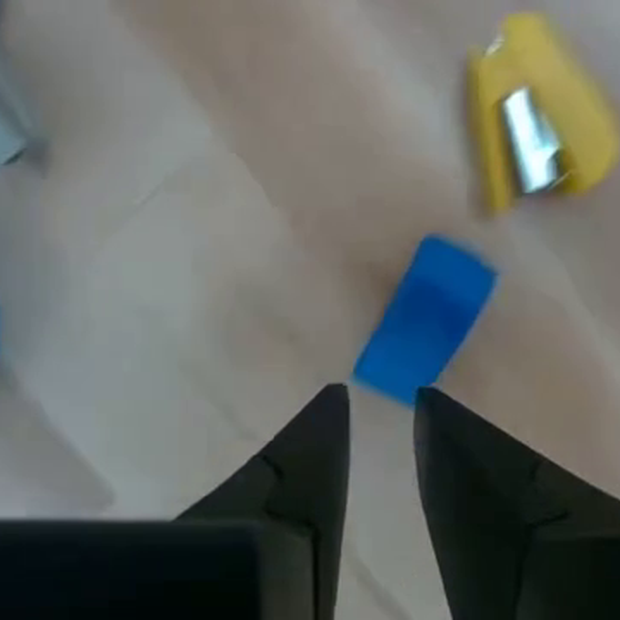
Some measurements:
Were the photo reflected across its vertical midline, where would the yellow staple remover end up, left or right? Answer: left
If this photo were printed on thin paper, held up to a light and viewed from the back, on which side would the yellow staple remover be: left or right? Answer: left
